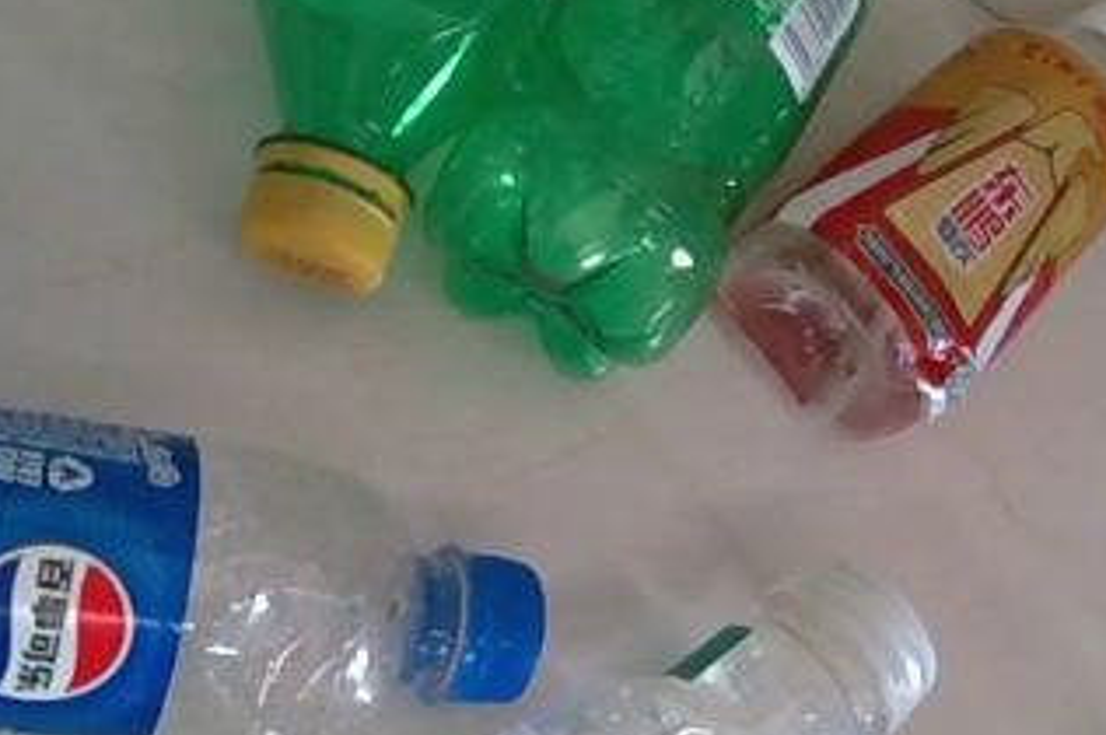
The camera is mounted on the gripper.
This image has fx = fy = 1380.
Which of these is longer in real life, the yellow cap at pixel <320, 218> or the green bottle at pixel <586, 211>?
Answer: The green bottle.
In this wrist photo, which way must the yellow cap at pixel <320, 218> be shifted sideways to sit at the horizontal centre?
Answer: Right.
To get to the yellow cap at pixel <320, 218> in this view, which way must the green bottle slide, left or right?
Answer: Left.
